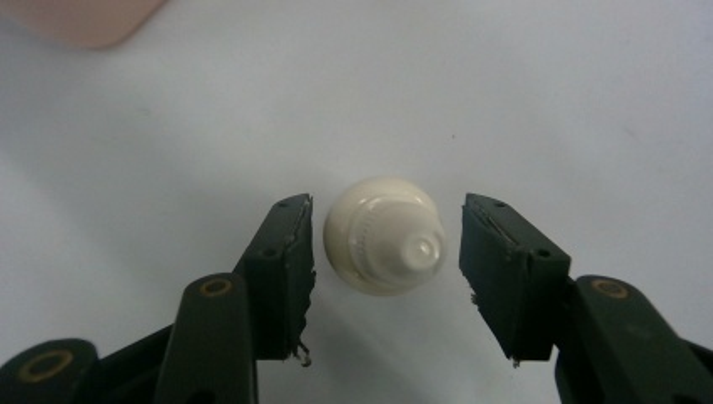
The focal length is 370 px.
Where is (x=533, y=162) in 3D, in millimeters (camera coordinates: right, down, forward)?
(72, -16, 147)

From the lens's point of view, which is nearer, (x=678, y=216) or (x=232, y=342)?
(x=232, y=342)

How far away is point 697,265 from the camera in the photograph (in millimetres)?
152

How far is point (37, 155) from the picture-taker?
5.26 inches

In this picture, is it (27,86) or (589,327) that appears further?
(27,86)

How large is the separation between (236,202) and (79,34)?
83mm

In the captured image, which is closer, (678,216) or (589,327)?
(589,327)

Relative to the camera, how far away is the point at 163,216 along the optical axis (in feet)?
0.447

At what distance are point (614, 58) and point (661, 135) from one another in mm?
38

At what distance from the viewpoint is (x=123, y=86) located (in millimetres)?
136

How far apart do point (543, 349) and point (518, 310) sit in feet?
0.034

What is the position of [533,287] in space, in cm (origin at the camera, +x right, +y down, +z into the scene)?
(3.5, 1.7, 7.1)

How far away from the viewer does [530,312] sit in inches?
2.84

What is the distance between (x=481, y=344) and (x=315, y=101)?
0.378 feet

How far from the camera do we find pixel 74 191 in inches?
5.28

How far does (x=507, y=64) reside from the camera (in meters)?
0.148

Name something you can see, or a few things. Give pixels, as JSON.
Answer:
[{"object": "small white capped bottle", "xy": [375, 223]}]

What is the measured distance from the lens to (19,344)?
0.432 feet
